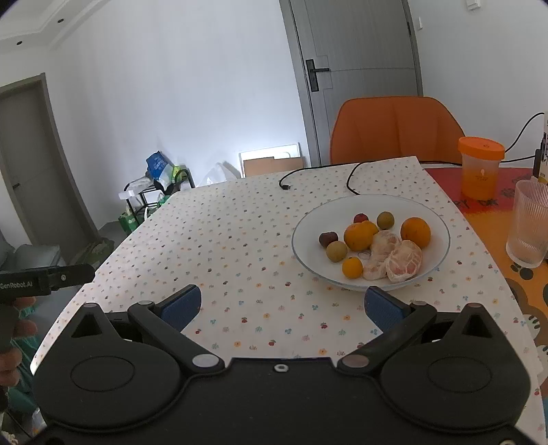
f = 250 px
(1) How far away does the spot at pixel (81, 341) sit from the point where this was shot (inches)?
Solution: 2.0in
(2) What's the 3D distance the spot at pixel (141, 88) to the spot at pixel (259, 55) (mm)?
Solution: 1007mm
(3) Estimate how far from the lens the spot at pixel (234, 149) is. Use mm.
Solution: 1859mm
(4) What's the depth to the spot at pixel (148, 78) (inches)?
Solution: 62.7in
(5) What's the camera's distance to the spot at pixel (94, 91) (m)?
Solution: 1.642m
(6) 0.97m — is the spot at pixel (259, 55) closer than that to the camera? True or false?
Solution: false
